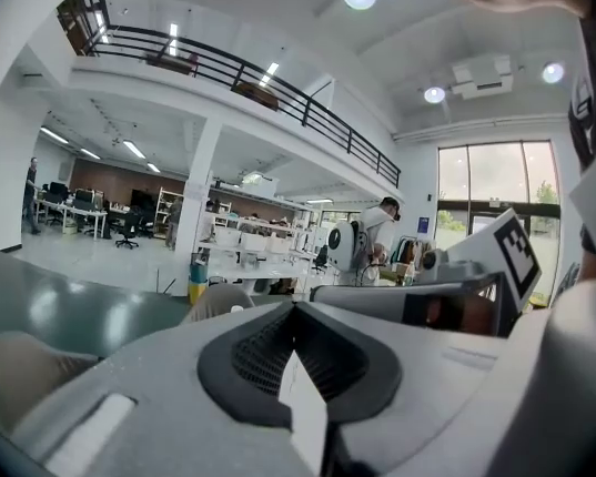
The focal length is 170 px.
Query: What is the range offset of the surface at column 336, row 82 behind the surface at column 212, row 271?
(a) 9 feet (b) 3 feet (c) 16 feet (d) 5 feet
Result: (b) 3 feet
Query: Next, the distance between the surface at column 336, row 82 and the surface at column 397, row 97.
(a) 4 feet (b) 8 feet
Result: (b) 8 feet
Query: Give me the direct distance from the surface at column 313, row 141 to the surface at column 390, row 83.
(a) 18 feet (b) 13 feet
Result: (b) 13 feet
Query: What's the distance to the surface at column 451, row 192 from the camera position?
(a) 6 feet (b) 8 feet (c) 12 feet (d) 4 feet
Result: (c) 12 feet
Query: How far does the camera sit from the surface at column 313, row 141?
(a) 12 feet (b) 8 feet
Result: (b) 8 feet
